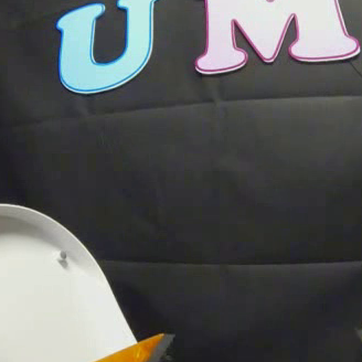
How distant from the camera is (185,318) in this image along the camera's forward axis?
77.6cm

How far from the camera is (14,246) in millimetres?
461

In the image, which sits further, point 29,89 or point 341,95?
point 29,89

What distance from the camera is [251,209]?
2.339ft

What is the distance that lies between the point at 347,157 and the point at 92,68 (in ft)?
2.15

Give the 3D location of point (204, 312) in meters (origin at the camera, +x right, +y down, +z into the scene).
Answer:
(0.042, 0.342, 0.758)

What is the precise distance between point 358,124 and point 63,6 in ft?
2.98

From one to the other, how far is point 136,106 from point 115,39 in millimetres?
226

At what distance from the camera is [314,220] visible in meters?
0.67

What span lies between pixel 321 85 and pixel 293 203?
0.28 metres

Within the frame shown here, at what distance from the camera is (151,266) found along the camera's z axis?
0.80 meters

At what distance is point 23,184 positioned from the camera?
0.95m

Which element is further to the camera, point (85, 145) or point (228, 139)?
point (85, 145)

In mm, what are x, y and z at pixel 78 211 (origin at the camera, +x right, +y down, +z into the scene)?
(-261, 85, 872)

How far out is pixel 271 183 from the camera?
69.6 centimetres

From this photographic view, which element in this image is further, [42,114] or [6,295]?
[42,114]

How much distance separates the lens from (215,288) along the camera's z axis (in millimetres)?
747
